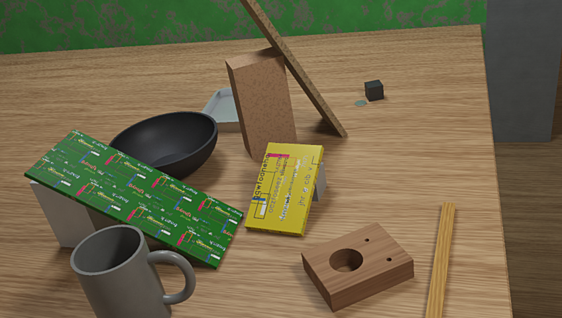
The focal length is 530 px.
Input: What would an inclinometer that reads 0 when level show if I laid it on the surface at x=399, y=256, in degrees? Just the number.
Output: 0
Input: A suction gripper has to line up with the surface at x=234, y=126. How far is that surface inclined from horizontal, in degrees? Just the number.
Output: 90
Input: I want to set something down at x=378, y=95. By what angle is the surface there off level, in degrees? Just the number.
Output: 90
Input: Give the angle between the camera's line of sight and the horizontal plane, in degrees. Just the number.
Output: 31
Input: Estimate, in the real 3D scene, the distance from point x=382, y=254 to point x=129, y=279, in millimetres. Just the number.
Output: 237
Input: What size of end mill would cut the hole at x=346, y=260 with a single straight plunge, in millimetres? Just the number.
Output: 33
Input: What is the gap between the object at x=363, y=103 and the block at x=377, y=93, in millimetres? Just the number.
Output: 5
